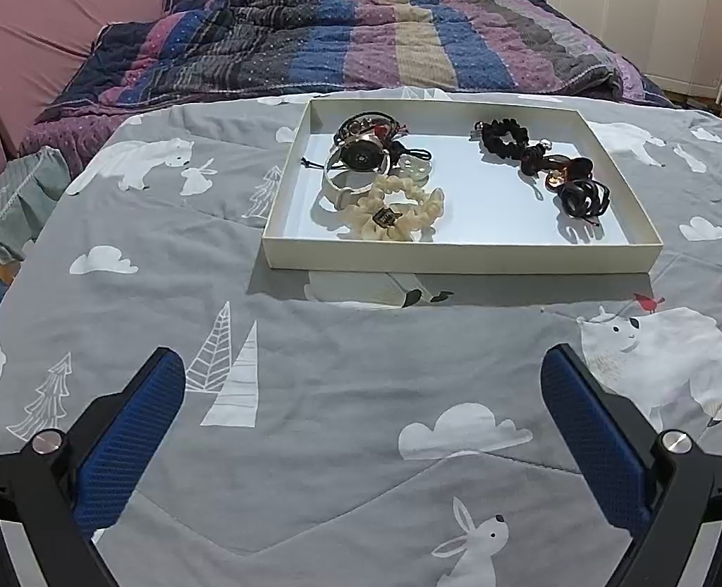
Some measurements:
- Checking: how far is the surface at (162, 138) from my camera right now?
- 0.49 meters
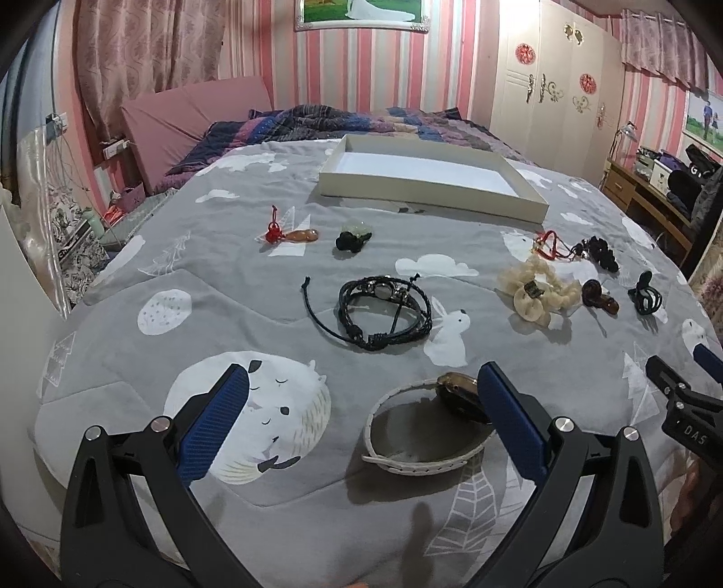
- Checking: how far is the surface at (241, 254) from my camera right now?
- 0.27 meters
